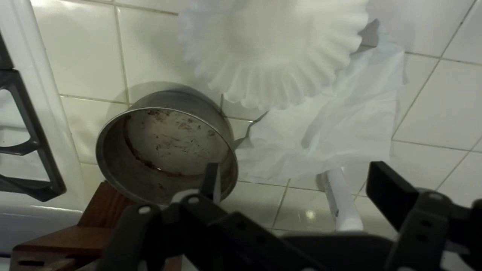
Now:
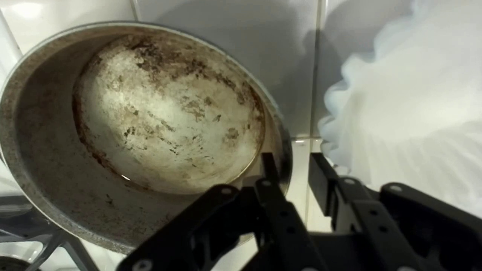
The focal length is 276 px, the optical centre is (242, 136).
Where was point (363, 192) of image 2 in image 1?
on the gripper
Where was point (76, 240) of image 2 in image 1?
[23, 88]
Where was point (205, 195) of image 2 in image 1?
on the gripper
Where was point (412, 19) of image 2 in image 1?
out of view
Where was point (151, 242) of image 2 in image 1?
on the gripper
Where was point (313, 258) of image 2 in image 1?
on the gripper
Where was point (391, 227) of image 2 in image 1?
on the gripper
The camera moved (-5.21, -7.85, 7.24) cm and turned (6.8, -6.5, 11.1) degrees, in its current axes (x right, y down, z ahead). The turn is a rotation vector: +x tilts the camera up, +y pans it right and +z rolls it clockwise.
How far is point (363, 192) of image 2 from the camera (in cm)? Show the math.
Same point in image 1: it moves with the camera, so can't triangulate
Depth by eye ≈ 12.0 cm
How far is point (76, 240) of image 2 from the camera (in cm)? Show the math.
Same point in image 1: (23, 88)
Lens distortion: small
Without the rotation = (23, 88) rotated by (-6.8, 6.5, -11.1) degrees = (69, 160)
Disparity in y = 160 - 240 = -80 px
Pixels from centre = 160 - 136 = 24 px
Depth = (focal length · move down - pixels from centre · move ahead) / disparity = (276 · (-7.85) - 24 · 7.24) / (-80) = (-2166.6 - 173.76) / (-80) = -2340.36 / (-80) = 29.3 cm
